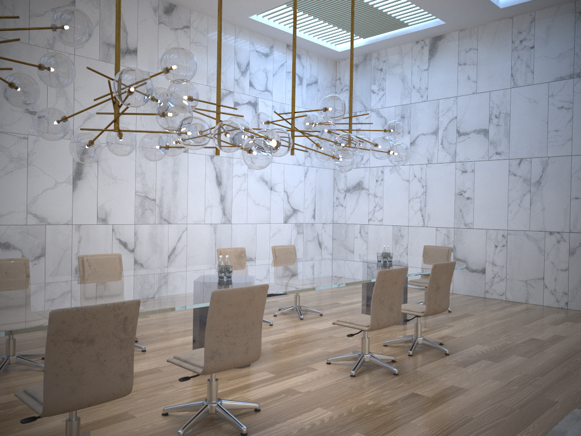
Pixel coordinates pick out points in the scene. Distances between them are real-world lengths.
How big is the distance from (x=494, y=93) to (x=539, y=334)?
458 cm

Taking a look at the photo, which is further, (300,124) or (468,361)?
(300,124)

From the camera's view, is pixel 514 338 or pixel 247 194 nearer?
pixel 514 338

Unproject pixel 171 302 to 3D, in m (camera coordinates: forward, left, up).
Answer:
(3.64, 0.86, -0.61)

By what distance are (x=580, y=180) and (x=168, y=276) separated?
22.1 ft

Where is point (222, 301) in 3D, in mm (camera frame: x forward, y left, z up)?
(3284, 446, -546)

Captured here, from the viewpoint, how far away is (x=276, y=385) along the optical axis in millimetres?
4362

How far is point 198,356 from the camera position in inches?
142

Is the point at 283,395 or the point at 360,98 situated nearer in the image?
the point at 283,395

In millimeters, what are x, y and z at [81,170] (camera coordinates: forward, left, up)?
(7521, 3117, 708)

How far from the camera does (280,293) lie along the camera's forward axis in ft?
13.7

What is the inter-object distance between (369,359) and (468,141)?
232 inches

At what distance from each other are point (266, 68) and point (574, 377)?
769 cm

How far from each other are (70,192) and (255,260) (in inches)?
152

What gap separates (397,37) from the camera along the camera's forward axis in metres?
9.97

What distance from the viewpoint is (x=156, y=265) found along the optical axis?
8441mm

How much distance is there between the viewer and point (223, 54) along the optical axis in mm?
9349

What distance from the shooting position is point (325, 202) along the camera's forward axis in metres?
11.5

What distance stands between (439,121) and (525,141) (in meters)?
1.72

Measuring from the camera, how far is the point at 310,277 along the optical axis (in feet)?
17.0

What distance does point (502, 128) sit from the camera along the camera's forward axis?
897 cm

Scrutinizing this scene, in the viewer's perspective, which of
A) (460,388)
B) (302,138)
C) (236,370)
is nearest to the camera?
(460,388)

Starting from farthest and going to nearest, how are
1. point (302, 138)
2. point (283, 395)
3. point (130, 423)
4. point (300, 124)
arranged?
point (302, 138), point (300, 124), point (283, 395), point (130, 423)
